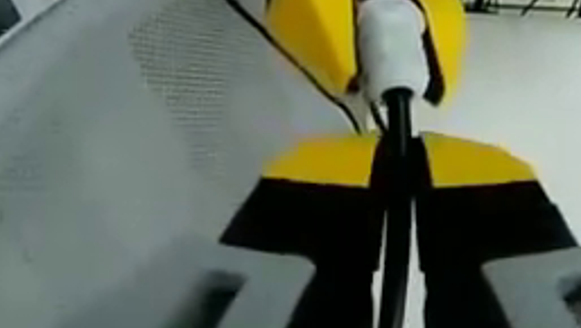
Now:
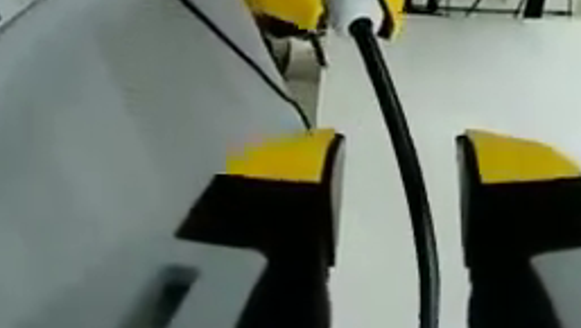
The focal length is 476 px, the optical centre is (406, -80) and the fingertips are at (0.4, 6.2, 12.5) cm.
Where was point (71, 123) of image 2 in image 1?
[100, 127]
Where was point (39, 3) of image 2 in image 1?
[67, 0]
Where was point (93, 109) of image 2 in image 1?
[125, 112]
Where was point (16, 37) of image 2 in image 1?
[41, 37]
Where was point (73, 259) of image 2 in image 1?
[97, 270]
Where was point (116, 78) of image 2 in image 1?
[151, 78]
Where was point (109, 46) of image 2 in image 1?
[144, 45]
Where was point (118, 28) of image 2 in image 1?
[155, 26]
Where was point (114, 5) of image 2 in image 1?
[150, 2]
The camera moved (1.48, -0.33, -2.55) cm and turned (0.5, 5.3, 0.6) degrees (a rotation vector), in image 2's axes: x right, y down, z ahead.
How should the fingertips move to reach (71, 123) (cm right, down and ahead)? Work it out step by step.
Match in image 1: (100, 127)
Lens distortion: too large to triangulate
Depth by eye ≈ 18.4 cm
Right of the camera ≈ -17.3 cm
Down from the camera ≈ 10.5 cm
Offset = (right, down, depth) − fingertips = (-17.3, 10.5, 18.4) − (0.4, 6.2, 12.5) = (-17.7, 4.3, 5.9) cm
Would the fingertips close on that exact spot? no
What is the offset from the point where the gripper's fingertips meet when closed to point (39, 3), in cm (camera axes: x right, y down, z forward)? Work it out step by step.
Match in image 1: (67, 0)
Lens distortion: too large to triangulate
Depth by eye ≈ 19.6 cm
Right of the camera ≈ -19.6 cm
Down from the camera ≈ 4.4 cm
Offset = (right, down, depth) − fingertips = (-19.6, 4.4, 19.6) − (0.4, 6.2, 12.5) = (-20.0, -1.8, 7.1) cm
Would the fingertips close on that exact spot? no
